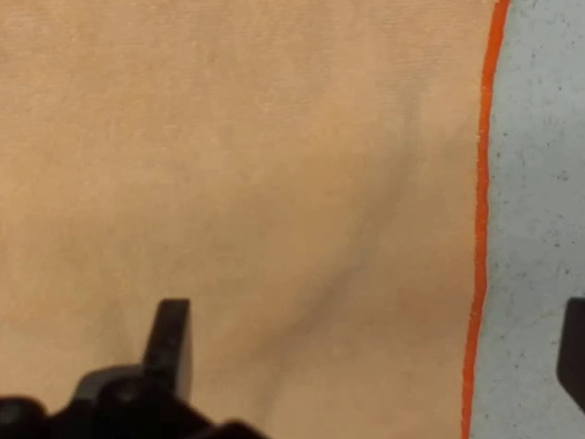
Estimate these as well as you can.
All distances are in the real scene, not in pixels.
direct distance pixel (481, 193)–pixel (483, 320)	7 cm
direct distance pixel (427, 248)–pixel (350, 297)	5 cm
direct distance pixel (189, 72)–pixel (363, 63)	8 cm
